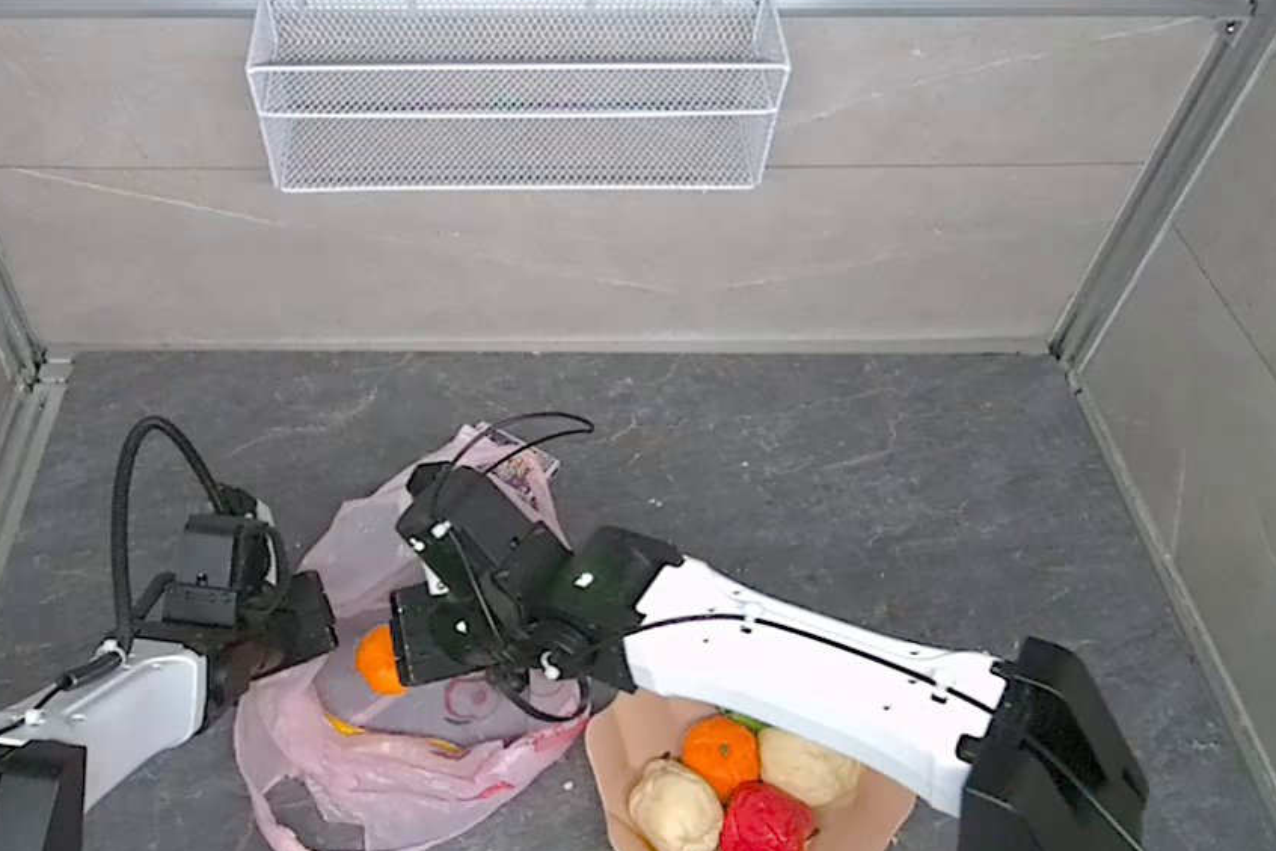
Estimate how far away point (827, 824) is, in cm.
85.8
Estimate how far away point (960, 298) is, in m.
1.220
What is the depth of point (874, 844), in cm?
83.9
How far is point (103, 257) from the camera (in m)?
1.175
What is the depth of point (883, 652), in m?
0.527
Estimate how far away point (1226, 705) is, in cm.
101.4
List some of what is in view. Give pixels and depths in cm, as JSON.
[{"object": "white wire mesh basket", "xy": [412, 61], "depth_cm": 93.8}]
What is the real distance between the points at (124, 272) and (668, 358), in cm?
60.6
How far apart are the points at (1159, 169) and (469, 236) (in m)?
0.682
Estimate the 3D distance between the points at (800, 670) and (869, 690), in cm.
3.4
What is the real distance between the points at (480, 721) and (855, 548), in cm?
40.8
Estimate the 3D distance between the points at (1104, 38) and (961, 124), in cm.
13.4
